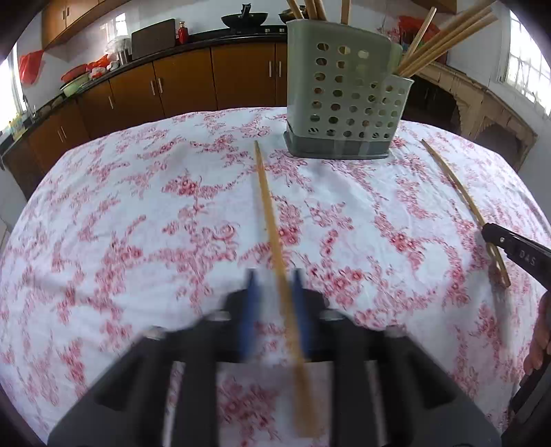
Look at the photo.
Input: Which one is more distant from the lens: the spot at <395, 342> or the chopstick at <271, 226>? Tell me briefly.
Output: The chopstick at <271, 226> is more distant.
Input: The chopstick at <271, 226> from the spot at <332, 154>, distance? Tell me briefly.
Output: 11.5 cm or so.
Input: please estimate depth for the spot at <268, 63>
Tell me briefly.
Output: It's about 99.7 cm away.
Input: Is the spot at <324, 396> farther from the camera than the spot at <218, 123>?
Output: no
